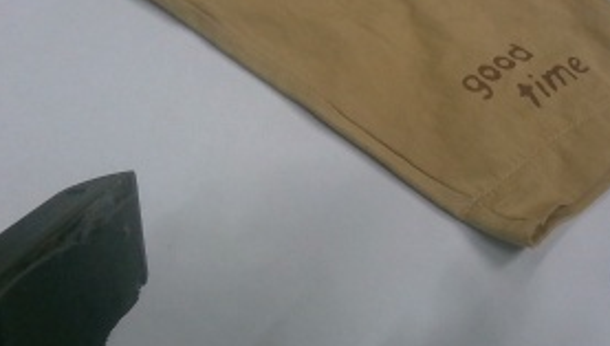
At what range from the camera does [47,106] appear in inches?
6.70

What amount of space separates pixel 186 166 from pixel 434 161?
3.29 inches

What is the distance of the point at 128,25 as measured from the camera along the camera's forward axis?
7.66 inches

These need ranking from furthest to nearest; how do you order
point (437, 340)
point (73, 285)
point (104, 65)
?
point (104, 65) → point (437, 340) → point (73, 285)

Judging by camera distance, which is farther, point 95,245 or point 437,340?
point 437,340

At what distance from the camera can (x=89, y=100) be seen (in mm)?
173

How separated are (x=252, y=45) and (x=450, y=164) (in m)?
0.09

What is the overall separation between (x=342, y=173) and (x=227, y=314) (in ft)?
0.19

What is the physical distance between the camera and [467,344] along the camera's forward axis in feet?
0.43

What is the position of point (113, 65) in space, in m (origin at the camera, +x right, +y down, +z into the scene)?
(-0.071, -0.040, 0.182)

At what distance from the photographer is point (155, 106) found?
172 mm

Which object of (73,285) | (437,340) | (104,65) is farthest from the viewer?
(104,65)

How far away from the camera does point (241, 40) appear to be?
7.54 inches

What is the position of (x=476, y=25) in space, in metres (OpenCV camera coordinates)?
(0.075, -0.064, 0.204)

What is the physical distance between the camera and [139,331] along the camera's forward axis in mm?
130

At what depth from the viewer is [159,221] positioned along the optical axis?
0.485 feet

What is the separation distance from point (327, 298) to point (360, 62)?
0.10 m

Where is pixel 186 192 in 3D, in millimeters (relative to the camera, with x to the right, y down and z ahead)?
(-37, 6, 154)

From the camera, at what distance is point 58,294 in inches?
2.60

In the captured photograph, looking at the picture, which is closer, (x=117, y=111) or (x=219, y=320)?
(x=219, y=320)

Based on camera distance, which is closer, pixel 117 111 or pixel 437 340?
pixel 437 340

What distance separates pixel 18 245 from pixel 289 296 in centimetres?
8.3
